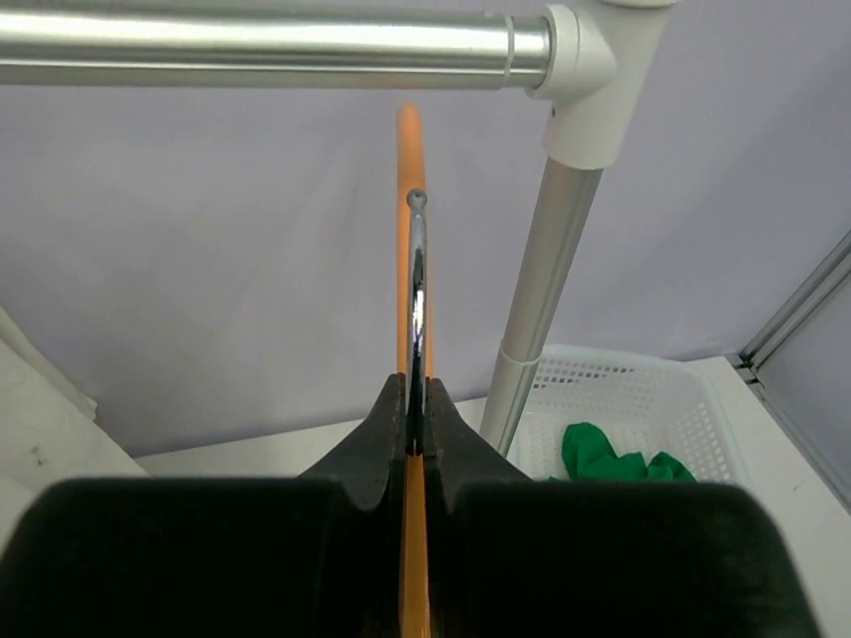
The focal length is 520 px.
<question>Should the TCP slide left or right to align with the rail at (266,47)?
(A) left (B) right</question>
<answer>A</answer>
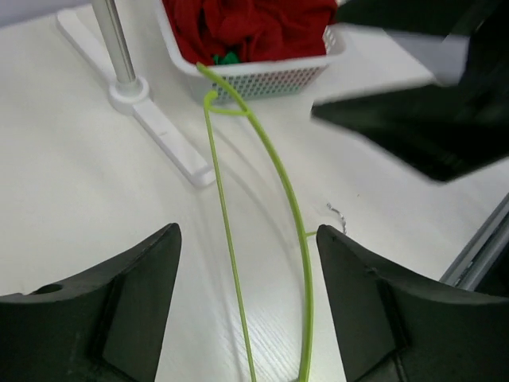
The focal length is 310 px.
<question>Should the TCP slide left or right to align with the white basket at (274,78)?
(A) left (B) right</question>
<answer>B</answer>
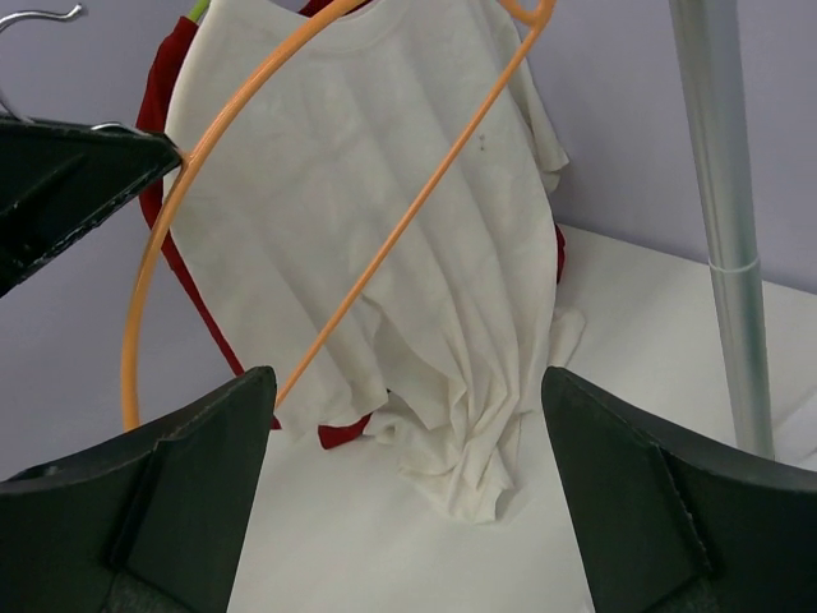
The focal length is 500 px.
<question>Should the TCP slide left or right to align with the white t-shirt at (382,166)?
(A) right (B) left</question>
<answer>B</answer>
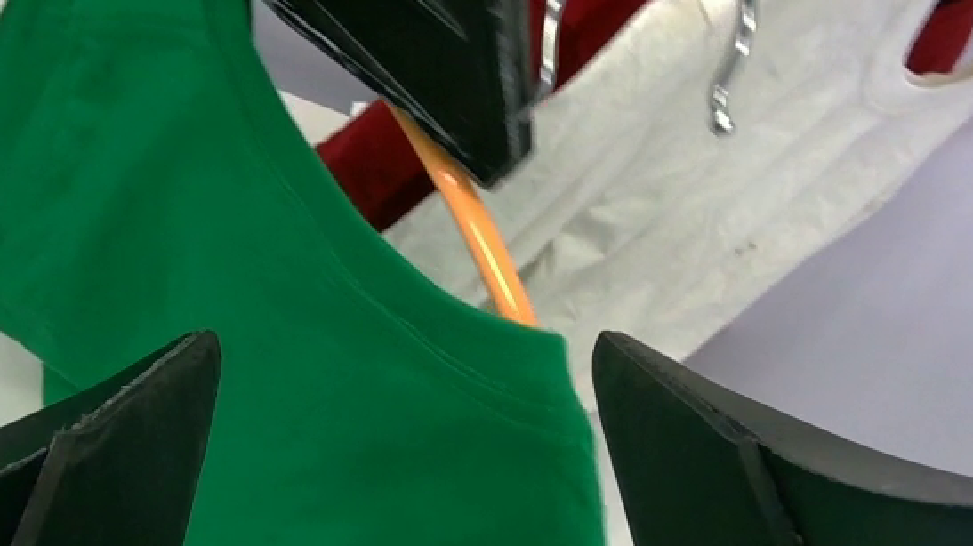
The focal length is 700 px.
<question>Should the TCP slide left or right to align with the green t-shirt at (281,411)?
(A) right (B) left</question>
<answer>B</answer>
